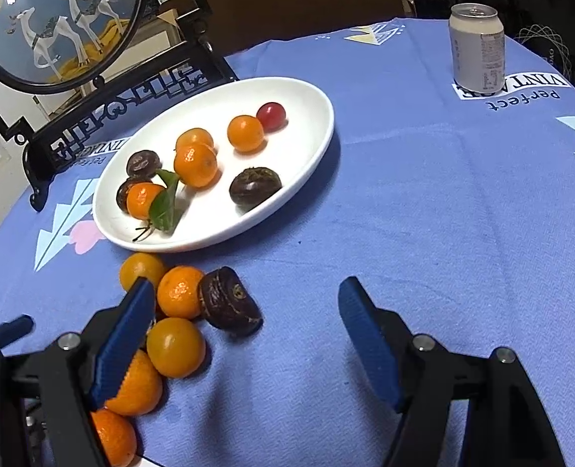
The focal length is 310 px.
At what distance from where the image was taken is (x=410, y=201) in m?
0.214

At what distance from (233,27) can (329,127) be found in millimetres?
1009

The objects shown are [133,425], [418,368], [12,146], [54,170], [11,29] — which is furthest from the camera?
[12,146]

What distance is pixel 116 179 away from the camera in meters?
0.304

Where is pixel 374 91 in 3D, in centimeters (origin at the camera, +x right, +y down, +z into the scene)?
(10.3, -15.8, 31.6)

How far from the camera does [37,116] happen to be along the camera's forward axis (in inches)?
39.76

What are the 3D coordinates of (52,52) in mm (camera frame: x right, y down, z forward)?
(-341, -261, 294)

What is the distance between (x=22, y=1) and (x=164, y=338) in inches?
19.40

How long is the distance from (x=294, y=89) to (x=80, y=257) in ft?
0.969

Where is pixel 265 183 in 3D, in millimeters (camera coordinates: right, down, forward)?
(-16, -37, 223)

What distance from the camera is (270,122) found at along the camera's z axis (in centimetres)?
29.3

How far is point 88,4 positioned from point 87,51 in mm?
74

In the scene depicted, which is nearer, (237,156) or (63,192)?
(237,156)

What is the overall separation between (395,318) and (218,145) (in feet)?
0.910

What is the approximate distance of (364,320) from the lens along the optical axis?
9.6 centimetres

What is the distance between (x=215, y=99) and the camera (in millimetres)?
357

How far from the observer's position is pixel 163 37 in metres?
0.952

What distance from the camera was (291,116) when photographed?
306mm

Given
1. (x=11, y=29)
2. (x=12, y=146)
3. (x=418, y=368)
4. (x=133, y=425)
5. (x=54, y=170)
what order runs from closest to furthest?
(x=418, y=368)
(x=133, y=425)
(x=11, y=29)
(x=54, y=170)
(x=12, y=146)

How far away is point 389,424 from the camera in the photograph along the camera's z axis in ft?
0.433

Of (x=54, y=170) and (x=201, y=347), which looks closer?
(x=201, y=347)

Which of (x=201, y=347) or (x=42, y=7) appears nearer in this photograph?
(x=201, y=347)

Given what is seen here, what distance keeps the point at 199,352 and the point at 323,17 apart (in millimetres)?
1083
